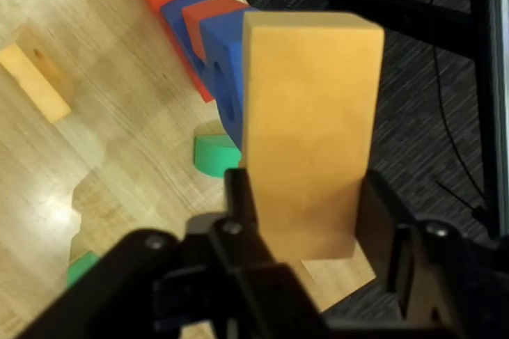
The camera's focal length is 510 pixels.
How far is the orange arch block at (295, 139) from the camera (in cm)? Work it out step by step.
True size ≈ 4.0 cm
Edges: (243, 138), (371, 141)
Apparent size = √((371 - 243)² + (141 - 138)²) = 128 px
Distance = focal length · true size / apparent size = 510 · 4.0 / 128 = 15.9 cm
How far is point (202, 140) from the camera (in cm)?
56.5
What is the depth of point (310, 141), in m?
0.161
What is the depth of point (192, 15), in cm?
36.1
